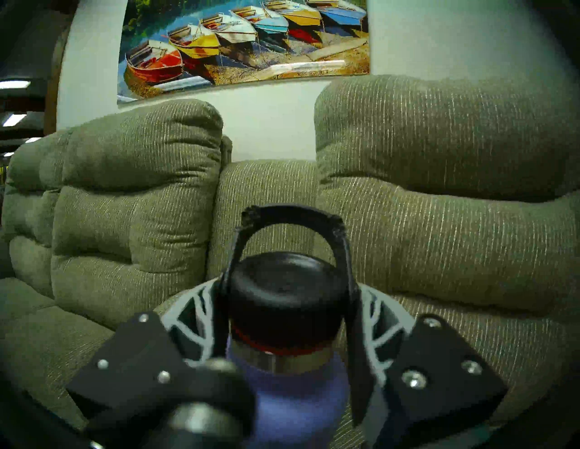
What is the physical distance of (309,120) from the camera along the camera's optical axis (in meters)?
0.818

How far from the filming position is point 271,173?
0.615 m

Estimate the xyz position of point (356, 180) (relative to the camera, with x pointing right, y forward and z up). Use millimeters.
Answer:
(140, 436, 81)

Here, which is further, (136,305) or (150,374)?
(136,305)

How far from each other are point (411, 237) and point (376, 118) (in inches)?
9.19

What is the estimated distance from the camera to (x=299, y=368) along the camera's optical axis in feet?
0.274

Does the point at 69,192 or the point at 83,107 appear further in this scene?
the point at 83,107

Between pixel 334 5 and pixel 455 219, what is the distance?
0.903 meters

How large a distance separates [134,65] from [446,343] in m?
1.419

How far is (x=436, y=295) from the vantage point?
35.7 cm

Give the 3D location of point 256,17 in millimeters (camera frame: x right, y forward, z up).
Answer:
(-123, 766, 815)

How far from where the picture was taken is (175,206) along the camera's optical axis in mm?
536

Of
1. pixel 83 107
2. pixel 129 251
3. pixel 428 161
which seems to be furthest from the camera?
pixel 83 107

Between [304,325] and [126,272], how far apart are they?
62.5 cm

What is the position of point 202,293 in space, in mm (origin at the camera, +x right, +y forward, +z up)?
(-37, 94, -32)

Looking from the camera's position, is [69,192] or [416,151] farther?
[69,192]

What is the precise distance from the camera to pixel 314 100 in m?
0.802

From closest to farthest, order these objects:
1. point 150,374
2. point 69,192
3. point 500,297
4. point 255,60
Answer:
point 150,374, point 500,297, point 69,192, point 255,60

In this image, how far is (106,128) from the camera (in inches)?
22.03

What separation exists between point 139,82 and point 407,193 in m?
1.245

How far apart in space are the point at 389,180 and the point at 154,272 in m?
0.569

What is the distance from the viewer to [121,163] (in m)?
0.543

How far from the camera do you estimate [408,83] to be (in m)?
0.393
